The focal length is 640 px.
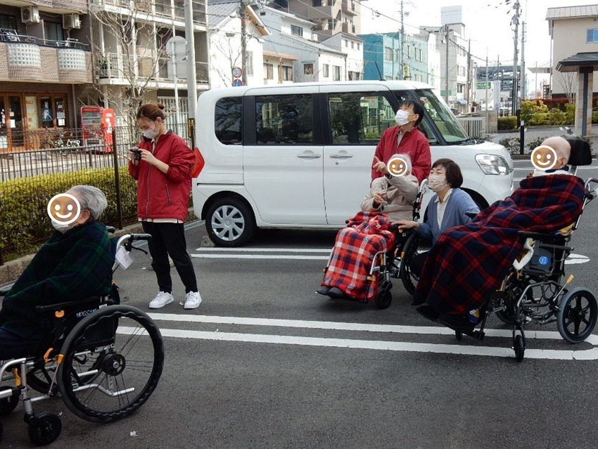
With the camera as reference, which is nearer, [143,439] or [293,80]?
[143,439]

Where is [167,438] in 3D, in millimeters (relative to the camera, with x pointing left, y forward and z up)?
(705, 3420, -1151)

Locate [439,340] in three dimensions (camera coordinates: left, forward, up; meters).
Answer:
(-1.06, 4.79, -0.87)

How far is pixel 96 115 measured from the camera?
27406 mm

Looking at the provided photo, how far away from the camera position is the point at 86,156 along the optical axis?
28.5 feet

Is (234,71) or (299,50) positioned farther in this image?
(299,50)

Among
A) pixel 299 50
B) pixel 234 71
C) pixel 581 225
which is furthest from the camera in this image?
pixel 299 50

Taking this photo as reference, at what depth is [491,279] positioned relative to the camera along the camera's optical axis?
411 cm

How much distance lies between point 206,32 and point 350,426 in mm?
34489

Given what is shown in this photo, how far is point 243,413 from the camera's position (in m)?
3.69

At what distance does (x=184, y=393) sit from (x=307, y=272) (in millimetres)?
3192

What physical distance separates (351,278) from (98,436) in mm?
2557

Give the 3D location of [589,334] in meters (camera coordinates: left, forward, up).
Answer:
(-2.15, 4.71, -0.81)

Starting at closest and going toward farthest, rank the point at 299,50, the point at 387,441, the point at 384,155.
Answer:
the point at 387,441, the point at 384,155, the point at 299,50

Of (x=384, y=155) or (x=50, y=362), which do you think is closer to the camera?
(x=50, y=362)

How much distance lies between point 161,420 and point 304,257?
4.29 m

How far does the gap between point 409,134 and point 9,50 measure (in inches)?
886

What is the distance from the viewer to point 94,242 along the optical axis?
3.55 metres

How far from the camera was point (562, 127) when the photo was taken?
34.1 m

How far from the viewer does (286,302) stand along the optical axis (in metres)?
5.94

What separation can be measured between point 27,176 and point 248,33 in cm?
3325

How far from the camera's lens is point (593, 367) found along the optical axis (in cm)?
418

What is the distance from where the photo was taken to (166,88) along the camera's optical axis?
33.8 metres
